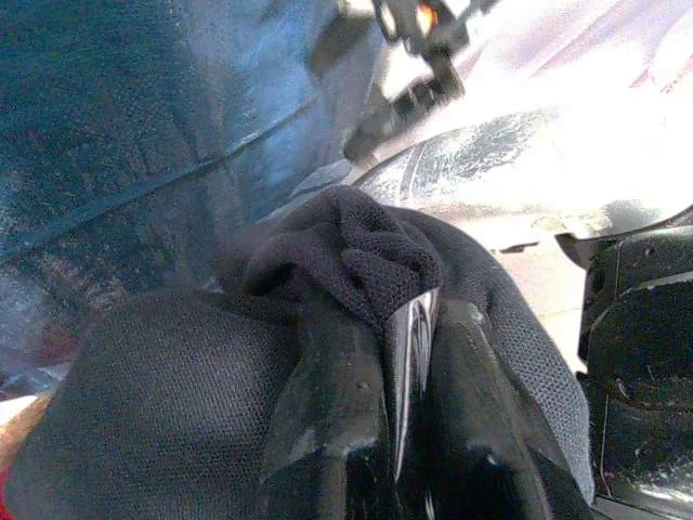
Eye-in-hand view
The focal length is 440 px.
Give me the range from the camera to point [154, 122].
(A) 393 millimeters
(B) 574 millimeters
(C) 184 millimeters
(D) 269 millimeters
D
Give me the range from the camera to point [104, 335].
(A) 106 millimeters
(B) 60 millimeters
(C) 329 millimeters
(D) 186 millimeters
A
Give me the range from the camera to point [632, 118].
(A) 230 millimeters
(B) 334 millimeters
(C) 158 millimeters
A
